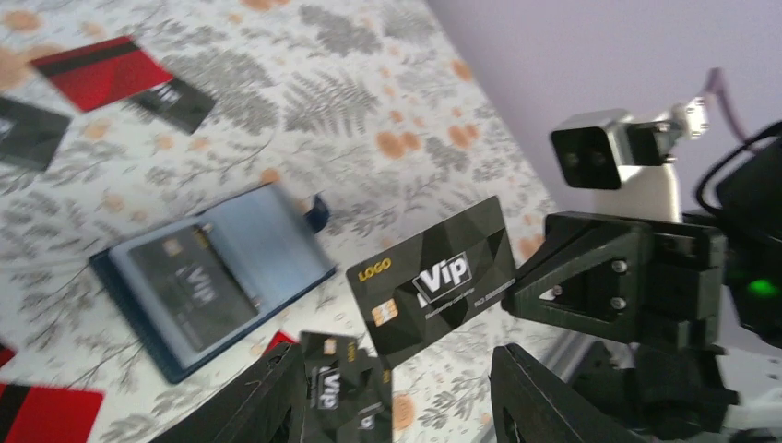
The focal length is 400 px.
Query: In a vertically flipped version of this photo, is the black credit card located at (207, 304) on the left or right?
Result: left
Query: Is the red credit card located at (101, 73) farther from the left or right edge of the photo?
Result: right
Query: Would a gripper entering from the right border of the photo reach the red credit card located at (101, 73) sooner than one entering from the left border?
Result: no
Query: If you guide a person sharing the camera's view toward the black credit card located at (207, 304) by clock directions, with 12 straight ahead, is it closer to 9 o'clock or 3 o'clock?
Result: 9 o'clock
